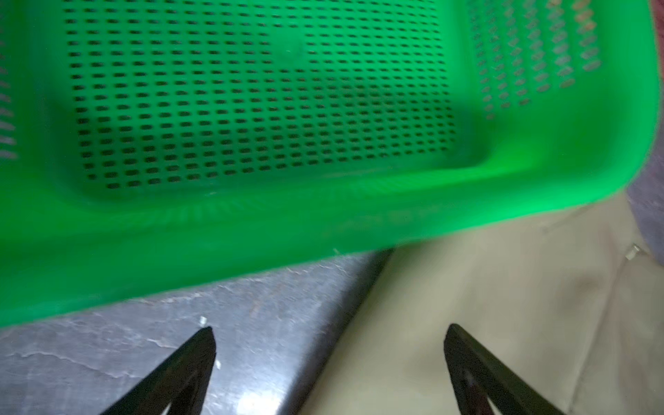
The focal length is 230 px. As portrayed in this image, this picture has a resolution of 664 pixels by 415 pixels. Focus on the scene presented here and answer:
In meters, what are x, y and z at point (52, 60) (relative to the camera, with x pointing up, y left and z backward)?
(0.084, 0.170, -0.143)

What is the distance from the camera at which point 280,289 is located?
0.559 feet

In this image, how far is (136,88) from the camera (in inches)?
6.02

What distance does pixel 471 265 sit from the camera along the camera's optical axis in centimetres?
20.5

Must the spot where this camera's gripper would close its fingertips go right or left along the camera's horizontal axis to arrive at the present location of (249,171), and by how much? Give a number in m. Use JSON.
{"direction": "left", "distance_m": 0.057}

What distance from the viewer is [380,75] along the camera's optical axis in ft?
0.637

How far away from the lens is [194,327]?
0.157m

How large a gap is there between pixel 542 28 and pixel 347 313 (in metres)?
0.237

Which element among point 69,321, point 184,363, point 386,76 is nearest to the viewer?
point 184,363

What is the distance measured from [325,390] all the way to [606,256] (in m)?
0.305

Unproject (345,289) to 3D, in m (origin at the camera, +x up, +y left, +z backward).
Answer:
(-0.061, -0.012, -0.181)

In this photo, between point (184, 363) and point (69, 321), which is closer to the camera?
point (184, 363)

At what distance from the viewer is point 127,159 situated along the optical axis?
0.152 m

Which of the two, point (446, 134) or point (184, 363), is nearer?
point (184, 363)

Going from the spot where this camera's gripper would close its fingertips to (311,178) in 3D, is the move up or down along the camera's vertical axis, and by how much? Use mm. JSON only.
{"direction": "up", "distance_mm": 70}

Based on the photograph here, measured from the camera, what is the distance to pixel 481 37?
0.199 m

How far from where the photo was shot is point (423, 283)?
196 mm

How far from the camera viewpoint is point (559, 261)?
0.735 feet

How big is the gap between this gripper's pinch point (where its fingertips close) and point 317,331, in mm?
89

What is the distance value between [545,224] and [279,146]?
0.845ft

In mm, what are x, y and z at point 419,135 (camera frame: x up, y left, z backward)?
(57, -78, -202)

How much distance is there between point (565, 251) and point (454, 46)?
8.37 inches

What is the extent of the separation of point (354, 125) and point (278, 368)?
0.179 metres

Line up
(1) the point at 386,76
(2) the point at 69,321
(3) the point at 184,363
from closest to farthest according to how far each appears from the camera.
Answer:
(3) the point at 184,363 < (2) the point at 69,321 < (1) the point at 386,76

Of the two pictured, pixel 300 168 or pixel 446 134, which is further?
pixel 446 134

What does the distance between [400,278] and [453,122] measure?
13.7 cm

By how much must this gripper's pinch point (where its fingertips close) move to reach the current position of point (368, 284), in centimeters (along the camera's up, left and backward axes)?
(-0.8, -3.2, -9.2)
